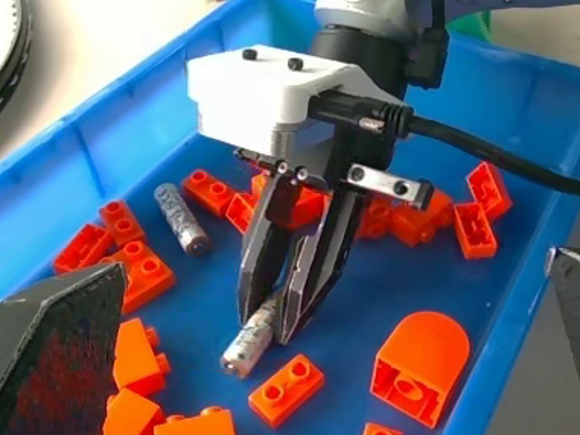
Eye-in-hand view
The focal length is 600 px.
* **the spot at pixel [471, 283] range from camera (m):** 0.271
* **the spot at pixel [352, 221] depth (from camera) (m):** 0.238
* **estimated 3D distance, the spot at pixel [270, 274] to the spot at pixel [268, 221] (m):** 0.024
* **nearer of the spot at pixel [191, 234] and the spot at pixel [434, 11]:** spot at pixel [434, 11]
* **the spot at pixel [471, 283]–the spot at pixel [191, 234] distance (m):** 0.132
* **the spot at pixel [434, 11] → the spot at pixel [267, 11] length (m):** 0.155
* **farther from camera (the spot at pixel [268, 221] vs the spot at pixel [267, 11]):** spot at pixel [267, 11]
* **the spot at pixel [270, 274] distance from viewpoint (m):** 0.260
